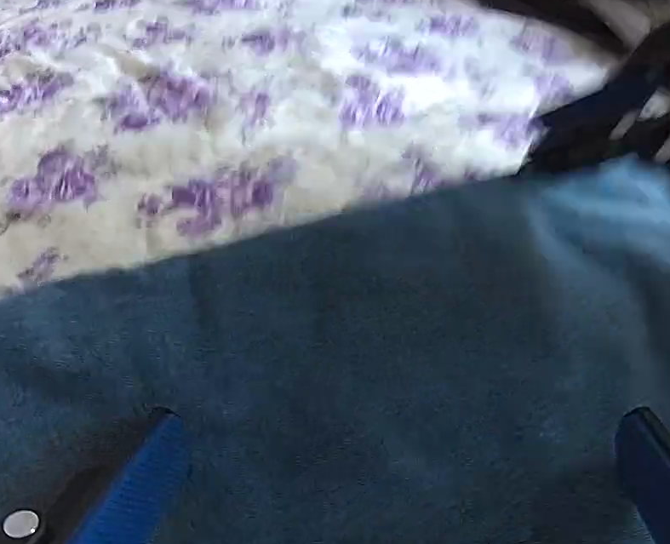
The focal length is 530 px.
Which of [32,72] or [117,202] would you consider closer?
[117,202]

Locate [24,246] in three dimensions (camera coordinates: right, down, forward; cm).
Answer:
(-11.8, -0.9, 17.2)

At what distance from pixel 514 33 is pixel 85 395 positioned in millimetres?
434

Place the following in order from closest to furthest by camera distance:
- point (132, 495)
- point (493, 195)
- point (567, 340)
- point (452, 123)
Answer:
point (132, 495) → point (567, 340) → point (493, 195) → point (452, 123)

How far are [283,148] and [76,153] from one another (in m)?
0.10

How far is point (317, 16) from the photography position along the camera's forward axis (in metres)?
0.36

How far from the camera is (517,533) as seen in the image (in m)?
0.10

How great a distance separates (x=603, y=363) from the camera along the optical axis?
0.439ft

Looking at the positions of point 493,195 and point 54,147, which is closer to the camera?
point 493,195

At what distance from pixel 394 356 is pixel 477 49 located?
1.014ft

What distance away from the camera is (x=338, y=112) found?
0.26 m

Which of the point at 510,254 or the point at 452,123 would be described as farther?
the point at 452,123

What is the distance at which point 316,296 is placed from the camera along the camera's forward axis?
0.14m

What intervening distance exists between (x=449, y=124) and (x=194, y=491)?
8.68 inches

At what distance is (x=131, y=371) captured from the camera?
11.7 centimetres

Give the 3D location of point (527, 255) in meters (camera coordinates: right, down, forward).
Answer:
(0.061, -0.005, 0.157)

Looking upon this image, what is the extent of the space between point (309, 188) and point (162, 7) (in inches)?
10.19

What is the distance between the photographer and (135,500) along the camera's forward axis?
0.09 m

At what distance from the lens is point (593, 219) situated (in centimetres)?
17.6

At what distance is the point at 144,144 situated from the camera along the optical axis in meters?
0.22

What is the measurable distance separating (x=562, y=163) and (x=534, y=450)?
0.398ft

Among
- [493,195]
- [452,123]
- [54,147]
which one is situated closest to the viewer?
[493,195]

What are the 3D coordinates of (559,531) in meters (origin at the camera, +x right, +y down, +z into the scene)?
(0.049, 0.059, 0.100)
